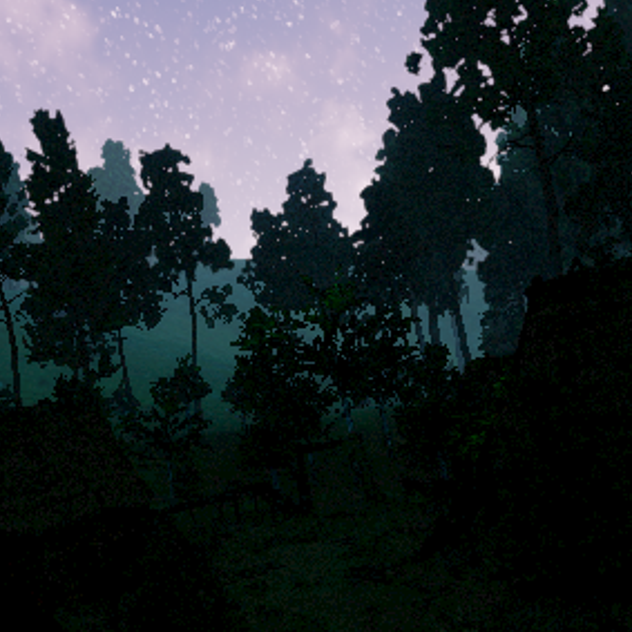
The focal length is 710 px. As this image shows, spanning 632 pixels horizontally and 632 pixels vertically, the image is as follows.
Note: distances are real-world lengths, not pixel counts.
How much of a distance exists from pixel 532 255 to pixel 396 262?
1544 centimetres

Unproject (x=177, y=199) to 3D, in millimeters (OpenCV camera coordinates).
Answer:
(-14765, -12320, 74571)

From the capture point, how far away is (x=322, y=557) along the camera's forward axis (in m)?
26.6

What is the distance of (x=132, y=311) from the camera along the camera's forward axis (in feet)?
244

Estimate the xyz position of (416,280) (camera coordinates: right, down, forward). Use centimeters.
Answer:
(1054, -387, 7812)

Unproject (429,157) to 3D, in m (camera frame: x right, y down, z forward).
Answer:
(12.27, -17.48, 80.33)

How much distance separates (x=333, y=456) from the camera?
60.8m

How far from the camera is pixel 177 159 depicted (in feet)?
251

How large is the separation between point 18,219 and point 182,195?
17.4 m

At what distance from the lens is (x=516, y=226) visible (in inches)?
3205

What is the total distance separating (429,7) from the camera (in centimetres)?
7681

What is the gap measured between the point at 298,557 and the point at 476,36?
2368 inches

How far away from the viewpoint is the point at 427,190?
3176 inches

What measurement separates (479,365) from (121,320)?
3940cm

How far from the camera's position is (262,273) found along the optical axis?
78443mm

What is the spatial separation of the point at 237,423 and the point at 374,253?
23.1 meters

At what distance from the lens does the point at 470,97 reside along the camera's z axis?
66.9 m
